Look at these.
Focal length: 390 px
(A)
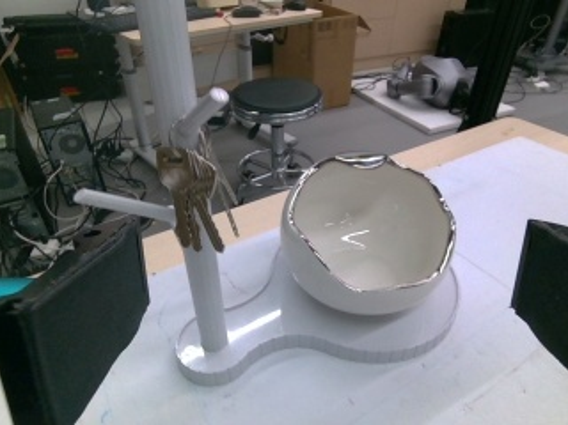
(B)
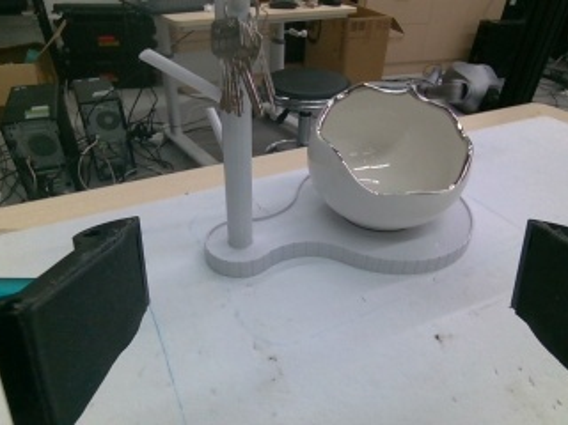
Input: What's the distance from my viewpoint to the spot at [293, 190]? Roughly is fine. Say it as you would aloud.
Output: forty centimetres
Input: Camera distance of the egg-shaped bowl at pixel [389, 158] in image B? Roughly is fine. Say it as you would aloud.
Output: thirty-seven centimetres
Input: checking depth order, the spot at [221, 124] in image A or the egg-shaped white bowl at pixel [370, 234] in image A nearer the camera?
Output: the egg-shaped white bowl at pixel [370, 234] in image A
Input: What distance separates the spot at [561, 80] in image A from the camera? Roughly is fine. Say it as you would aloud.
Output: two hundred eighty centimetres
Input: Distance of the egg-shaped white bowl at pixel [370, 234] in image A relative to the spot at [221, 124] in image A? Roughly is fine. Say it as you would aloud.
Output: one hundred ninety-three centimetres
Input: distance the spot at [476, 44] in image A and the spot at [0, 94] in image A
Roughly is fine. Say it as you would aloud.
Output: three hundred centimetres
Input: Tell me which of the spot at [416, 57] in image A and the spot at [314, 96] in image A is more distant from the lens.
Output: the spot at [416, 57] in image A
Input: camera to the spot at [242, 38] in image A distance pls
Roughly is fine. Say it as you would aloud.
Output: one hundred eighty-one centimetres
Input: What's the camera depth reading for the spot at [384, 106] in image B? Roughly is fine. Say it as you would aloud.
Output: thirty-five centimetres
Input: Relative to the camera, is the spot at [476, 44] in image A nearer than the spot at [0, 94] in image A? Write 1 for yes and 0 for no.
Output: 0
